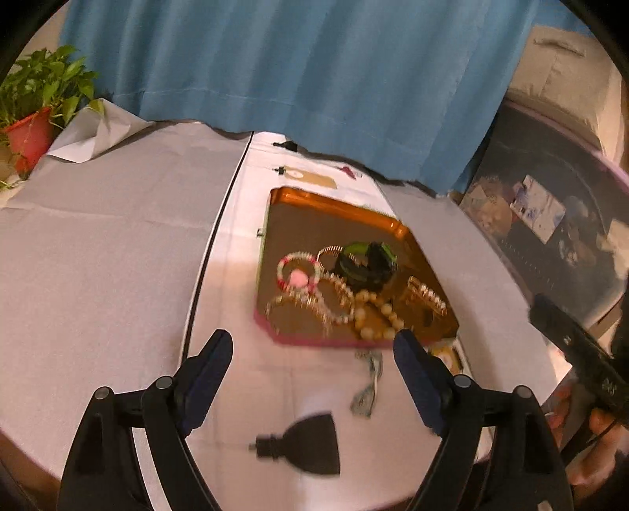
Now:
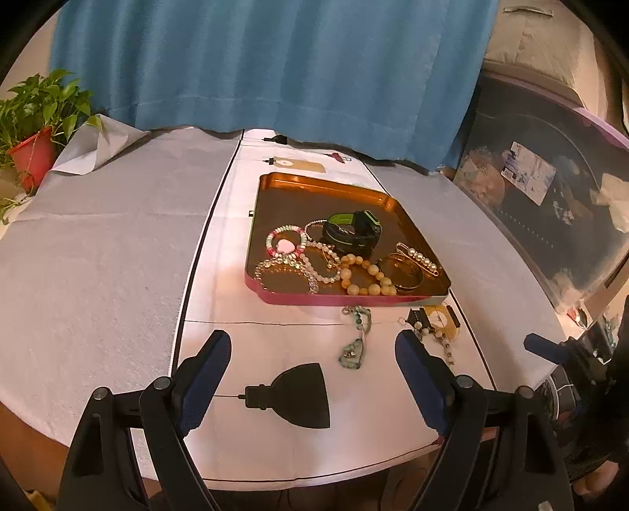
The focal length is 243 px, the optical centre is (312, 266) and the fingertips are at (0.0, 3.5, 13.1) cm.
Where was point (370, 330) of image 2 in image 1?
[381, 376]
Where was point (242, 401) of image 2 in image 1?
[253, 454]
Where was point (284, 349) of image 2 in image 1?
[295, 396]
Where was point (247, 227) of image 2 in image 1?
[255, 250]
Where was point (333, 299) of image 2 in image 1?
[345, 342]
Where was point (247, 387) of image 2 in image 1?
[258, 436]
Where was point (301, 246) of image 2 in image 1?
[315, 279]
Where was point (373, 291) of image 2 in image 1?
[387, 335]
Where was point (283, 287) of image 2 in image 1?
[294, 326]
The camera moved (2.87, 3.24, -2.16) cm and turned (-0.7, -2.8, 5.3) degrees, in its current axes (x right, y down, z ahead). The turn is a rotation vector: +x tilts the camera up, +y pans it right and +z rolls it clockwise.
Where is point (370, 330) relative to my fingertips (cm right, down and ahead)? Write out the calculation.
In image 1: (381, 376)
Lens distortion: too large to triangulate
Depth by eye ≈ 22.9 cm
Right of the camera ≈ 5.7 cm
Down from the camera ≈ 6.3 cm
From the fingertips = (right, down, depth) - fingertips = (5.7, 6.3, 22.9) - (0.0, 3.5, 13.1) = (5.7, 2.8, 9.8) cm
Would closing now pinch that exact spot? no
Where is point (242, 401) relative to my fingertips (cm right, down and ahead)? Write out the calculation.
In image 1: (253, 454)
Lens distortion: too large to triangulate
Depth by eye ≈ 15.6 cm
Right of the camera ≈ -5.3 cm
Down from the camera ≈ 10.2 cm
From the fingertips = (right, down, depth) - fingertips = (-5.3, 10.2, 15.6) - (0.0, 3.5, 13.1) = (-5.3, 6.7, 2.5) cm
Would closing now pinch that exact spot? no
